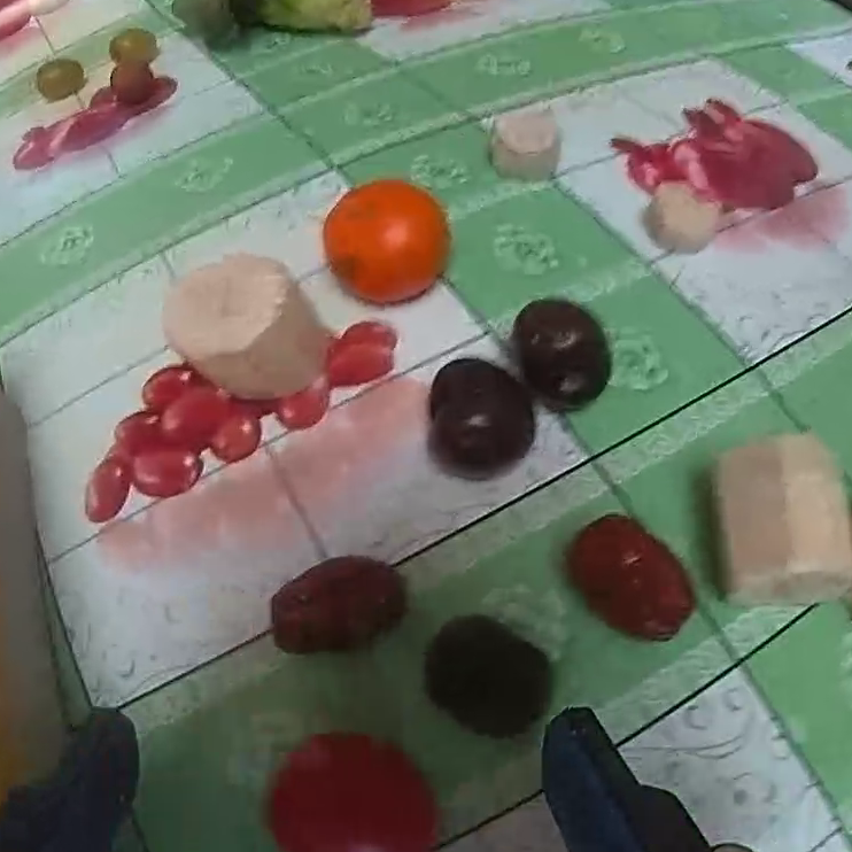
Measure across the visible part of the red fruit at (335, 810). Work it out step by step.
True size ≈ 3.1 cm
Edge pixels: (266, 810), (439, 810)
Size in pixels = 439 − 266 = 173 px
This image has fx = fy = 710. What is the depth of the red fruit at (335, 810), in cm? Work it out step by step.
Depth = focal length × true size / size in pixels = 710 × 3.1 / 173 = 12.7 cm
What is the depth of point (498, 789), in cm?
13.6
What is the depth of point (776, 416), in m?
0.16
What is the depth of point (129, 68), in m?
0.27
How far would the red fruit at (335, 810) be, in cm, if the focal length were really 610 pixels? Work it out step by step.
Depth = focal length × true size / size in pixels = 610 × 3.1 / 173 = 10.9 cm
